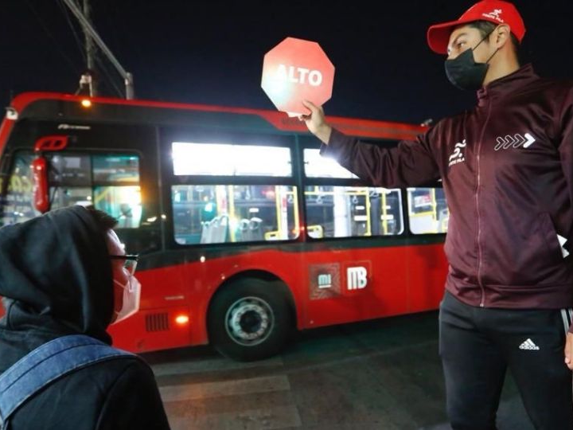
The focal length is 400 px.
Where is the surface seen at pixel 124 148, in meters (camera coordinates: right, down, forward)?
(-1.78, -0.73, 4.39)

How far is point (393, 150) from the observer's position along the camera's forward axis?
6.95 ft

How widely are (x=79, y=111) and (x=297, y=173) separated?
2518 mm

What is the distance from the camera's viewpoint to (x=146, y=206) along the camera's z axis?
4.41m

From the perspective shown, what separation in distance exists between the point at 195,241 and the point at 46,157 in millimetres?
1748

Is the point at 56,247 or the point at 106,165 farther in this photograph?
the point at 106,165

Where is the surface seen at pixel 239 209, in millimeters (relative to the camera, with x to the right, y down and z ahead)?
(-565, -71, 4744)

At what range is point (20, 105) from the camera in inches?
163

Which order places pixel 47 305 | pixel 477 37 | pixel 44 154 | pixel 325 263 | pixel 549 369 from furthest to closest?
1. pixel 325 263
2. pixel 44 154
3. pixel 477 37
4. pixel 549 369
5. pixel 47 305

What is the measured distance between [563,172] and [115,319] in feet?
5.73

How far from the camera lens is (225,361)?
4.79 metres

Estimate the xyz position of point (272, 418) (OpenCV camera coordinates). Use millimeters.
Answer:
(-117, 1716, 3339)

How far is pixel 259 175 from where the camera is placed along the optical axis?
4.83m

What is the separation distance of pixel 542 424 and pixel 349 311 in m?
3.63

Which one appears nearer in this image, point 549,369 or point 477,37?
point 549,369

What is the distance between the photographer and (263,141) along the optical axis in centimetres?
489

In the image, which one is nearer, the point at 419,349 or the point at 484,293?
the point at 484,293

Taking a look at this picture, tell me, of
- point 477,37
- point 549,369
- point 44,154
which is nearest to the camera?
point 549,369

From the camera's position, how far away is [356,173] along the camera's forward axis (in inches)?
82.0

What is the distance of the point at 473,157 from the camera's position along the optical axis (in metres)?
1.66

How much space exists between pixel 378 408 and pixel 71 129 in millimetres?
4096

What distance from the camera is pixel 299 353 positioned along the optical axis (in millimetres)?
4919

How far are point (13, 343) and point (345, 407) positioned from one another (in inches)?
120
